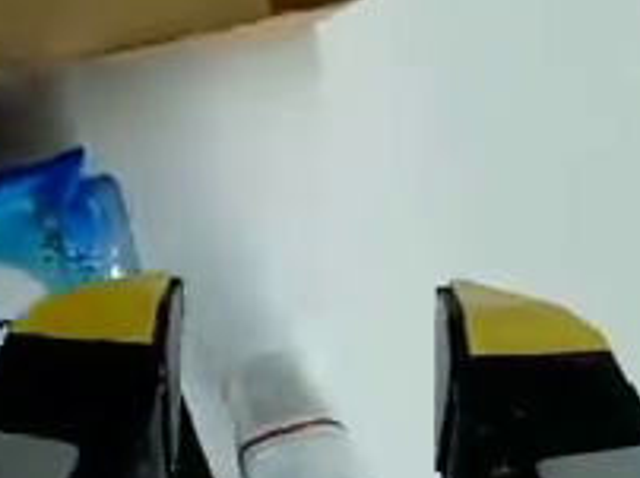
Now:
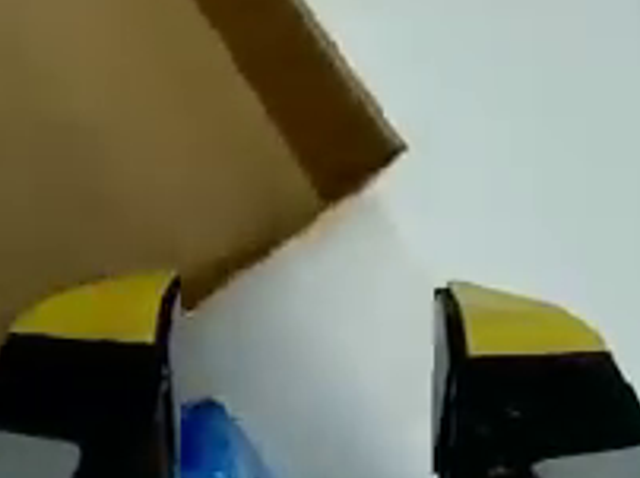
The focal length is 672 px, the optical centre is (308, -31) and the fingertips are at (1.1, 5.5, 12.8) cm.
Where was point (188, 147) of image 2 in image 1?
out of view
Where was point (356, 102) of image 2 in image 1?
out of view
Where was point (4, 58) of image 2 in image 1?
out of view
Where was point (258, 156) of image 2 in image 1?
out of view
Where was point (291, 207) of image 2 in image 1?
[244, 7]
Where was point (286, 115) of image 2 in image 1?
out of view
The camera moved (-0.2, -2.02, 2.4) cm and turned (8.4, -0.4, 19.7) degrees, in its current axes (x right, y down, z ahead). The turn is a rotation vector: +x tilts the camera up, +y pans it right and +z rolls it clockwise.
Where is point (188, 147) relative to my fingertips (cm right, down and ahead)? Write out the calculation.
Same point in image 1: out of view, so can't triangulate
Depth ≈ 20.6 cm
Right of the camera ≈ -3.8 cm
Down from the camera ≈ 5.6 cm
From the fingertips = (right, down, depth) - fingertips = (-3.8, 5.6, 20.6) - (1.1, 5.5, 12.8) = (-4.9, 0.1, 7.8) cm
Between the fingers? no
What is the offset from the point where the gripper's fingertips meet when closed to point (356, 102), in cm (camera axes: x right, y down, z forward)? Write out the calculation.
Same point in image 1: out of view, so can't triangulate
Depth ≈ 19.6 cm
Right of the camera = (x - centre x) × depth / focal length = (356 - 308) × 19.6 / 672 = 1.4 cm
Down from the camera = (y - centre y) × depth / focal length = (102 - (-31)) × 19.6 / 672 = 3.9 cm
From the fingertips = (right, down, depth) - fingertips = (1.4, 3.9, 19.6) - (1.1, 5.5, 12.8) = (0.3, -1.6, 6.8) cm
Between the fingers? no
